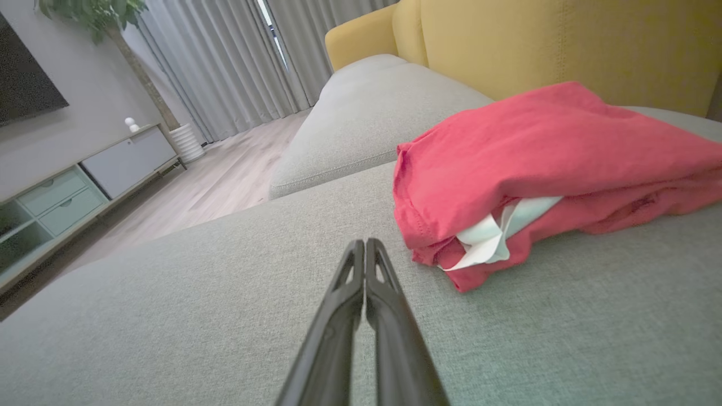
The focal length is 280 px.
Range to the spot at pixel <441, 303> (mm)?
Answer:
181 millimetres.
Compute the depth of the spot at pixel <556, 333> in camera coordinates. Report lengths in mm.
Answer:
148 millimetres.
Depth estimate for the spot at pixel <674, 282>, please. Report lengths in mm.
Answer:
147 millimetres.
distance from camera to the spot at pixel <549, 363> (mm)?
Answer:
138 millimetres.
